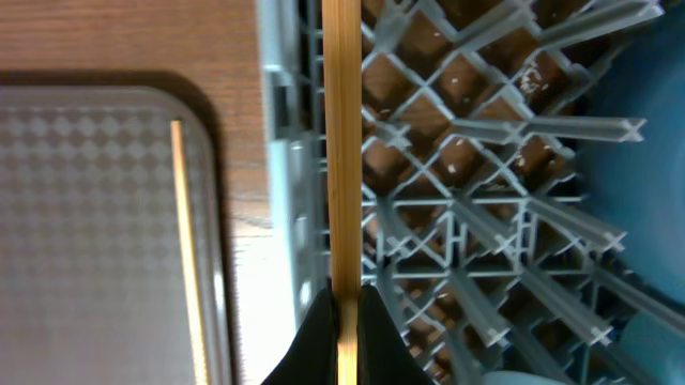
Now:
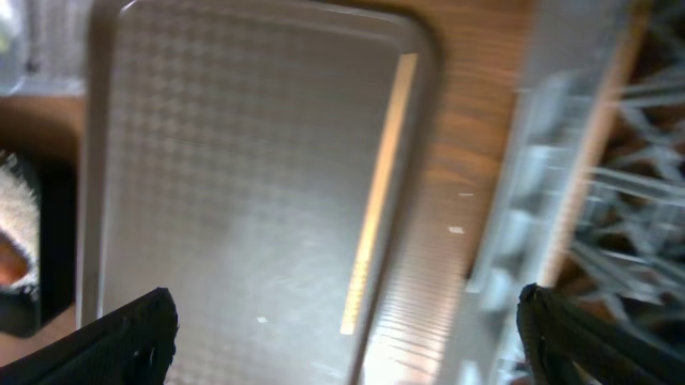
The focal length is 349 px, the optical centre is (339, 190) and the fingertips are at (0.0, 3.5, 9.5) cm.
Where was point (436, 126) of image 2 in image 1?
[227, 184]
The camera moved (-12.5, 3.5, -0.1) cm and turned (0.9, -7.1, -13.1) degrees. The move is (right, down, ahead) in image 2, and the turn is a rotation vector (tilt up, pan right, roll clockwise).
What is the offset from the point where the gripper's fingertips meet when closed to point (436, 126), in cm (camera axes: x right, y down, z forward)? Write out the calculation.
Match in image 1: (227, 184)
Lens distortion: small
Corrected for the turn = (227, 184) rotated by (-0.9, 7.1, 13.1) degrees = (276, 170)
Shift in x = 276 - 436 = -160 px
Pixels from centre = 276 - 339 = -63 px
Depth = (focal length × move right - pixels from centre × move ahead) / shift = (349 × (-12.5) - (-63) × (-0.1)) / (-160) = (-4362.5 - 6.3) / (-160) = -4368.8 / (-160) = 27.3 cm
Right of the camera = (x - centre x) × depth / focal length = (436 - 339) × 27.3 / 349 = 7.6 cm
Down from the camera = (y - centre y) × depth / focal length = (126 - 190) × 27.3 / 349 = -5.0 cm
From the fingertips = (right, down, depth) - fingertips = (7.6, -5.0, 27.3) - (0.0, 3.5, 9.5) = (7.6, -8.5, 17.8) cm
Between the fingers? no
